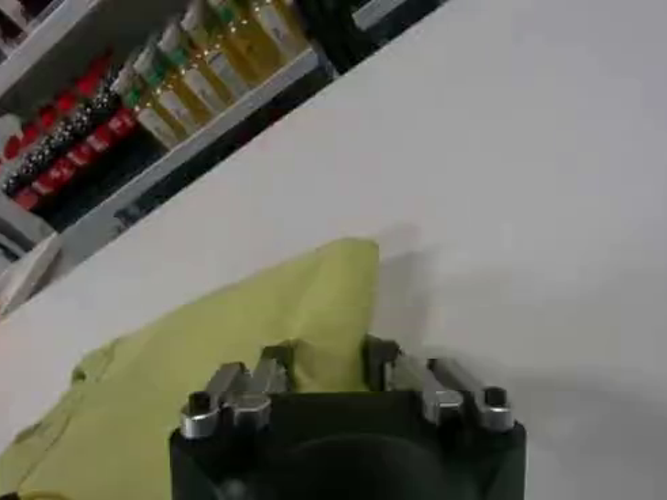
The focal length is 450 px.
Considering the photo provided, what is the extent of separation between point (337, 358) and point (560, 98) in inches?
8.35

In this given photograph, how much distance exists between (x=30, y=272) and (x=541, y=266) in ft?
3.028

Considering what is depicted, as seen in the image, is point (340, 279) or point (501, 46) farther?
point (501, 46)

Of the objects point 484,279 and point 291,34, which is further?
point 291,34

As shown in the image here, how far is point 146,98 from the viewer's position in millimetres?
1037

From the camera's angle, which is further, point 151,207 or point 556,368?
point 151,207

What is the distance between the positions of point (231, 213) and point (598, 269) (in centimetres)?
34.1

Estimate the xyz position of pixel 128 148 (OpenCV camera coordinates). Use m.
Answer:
(-0.511, -0.251, 1.106)

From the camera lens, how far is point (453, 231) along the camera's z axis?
0.257 metres

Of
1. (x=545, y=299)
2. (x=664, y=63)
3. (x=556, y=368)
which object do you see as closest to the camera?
(x=556, y=368)

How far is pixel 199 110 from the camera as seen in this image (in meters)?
1.056

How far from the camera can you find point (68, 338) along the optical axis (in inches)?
18.91

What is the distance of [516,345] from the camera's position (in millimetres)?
189

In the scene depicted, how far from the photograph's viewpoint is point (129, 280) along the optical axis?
1.604 ft

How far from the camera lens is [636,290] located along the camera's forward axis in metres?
0.177

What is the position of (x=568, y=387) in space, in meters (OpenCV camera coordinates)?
(0.087, 0.051, 0.167)

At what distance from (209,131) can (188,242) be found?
0.659m

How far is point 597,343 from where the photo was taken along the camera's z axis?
17.1cm

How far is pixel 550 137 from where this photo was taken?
263 millimetres

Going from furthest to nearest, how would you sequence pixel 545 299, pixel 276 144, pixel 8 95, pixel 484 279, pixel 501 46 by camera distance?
1. pixel 8 95
2. pixel 276 144
3. pixel 501 46
4. pixel 484 279
5. pixel 545 299

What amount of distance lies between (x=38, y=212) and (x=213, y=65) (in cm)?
63.3

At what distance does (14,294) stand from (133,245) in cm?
40.7

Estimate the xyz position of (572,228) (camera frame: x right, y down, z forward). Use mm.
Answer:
(111, -10, 212)
